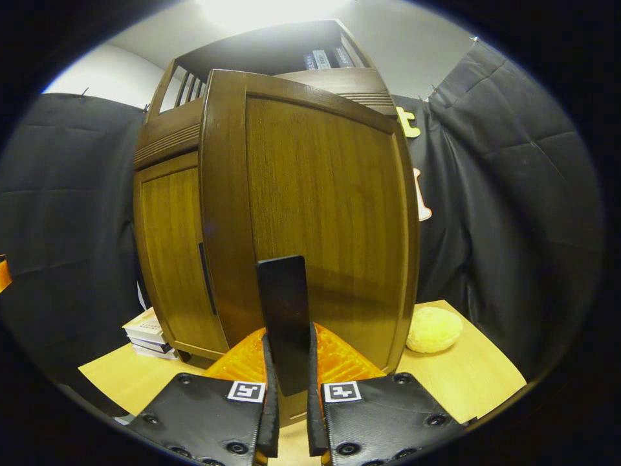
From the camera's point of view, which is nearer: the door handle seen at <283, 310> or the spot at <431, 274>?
the door handle seen at <283, 310>

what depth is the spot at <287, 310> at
approximately 12.0 cm

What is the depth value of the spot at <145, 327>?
approximately 40.6 cm

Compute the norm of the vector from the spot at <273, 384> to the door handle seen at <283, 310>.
approximately 5.6 cm

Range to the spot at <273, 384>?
approximately 6.5 cm

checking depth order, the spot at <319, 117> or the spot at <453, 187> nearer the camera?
the spot at <319, 117>

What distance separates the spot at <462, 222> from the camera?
approximately 86.9 cm

